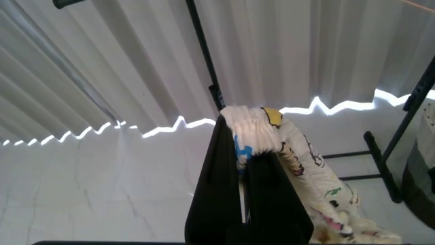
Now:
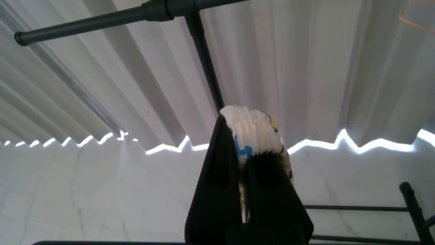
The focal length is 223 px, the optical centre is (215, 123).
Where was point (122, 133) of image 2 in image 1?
[118, 123]
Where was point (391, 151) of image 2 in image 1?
[356, 110]
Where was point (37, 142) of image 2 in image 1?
[35, 140]
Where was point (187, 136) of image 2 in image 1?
[180, 116]
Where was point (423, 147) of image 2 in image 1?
[381, 104]
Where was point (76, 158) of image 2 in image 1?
[76, 149]
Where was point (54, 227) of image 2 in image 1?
[62, 209]
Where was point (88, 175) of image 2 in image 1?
[90, 162]
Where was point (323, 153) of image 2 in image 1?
[300, 118]
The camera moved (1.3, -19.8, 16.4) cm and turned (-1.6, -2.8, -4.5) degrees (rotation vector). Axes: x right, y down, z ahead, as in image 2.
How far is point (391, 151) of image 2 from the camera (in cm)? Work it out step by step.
In image 1: (356, 110)
Lens distortion: small
Corrected for the turn = (356, 110) rotated by (1.6, 2.8, 4.5) degrees = (373, 115)
Shift in y = 115 - 151 = -36 px
Pixels from centre = 115 - 123 = -8 px
Depth = (focal length * move down - pixels from centre * move ahead) / shift = (223 * (-19.8) - (-8) * 16.4) / (-36) = (-4415.4 - (-131.2)) / (-36) = -4284.2 / (-36) = 119.0 cm
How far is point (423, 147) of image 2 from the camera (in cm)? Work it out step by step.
In image 1: (381, 104)
Lens distortion: small
Corrected for the turn = (381, 104) rotated by (1.6, 2.8, 4.5) degrees = (400, 111)
Shift in y = 111 - 147 = -36 px
Pixels from centre = 111 - 123 = -12 px
Depth = (focal length * move down - pixels from centre * move ahead) / shift = (223 * (-19.8) - (-12) * 16.4) / (-36) = (-4415.4 - (-196.8)) / (-36) = -4218.6 / (-36) = 117.2 cm
